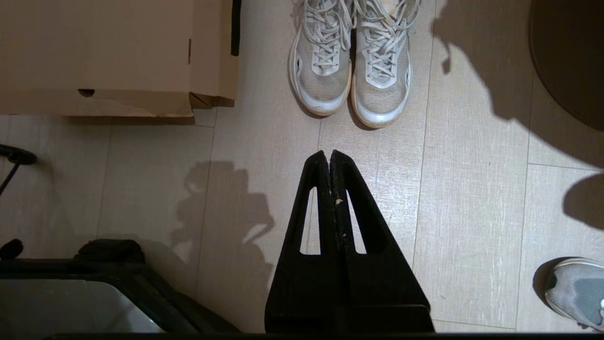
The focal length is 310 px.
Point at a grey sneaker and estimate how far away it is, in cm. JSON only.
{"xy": [575, 282], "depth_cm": 52.5}
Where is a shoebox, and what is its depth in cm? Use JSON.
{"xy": [129, 58], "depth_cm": 47.2}
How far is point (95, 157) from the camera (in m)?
0.598
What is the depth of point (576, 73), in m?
0.592
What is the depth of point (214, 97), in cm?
50.3
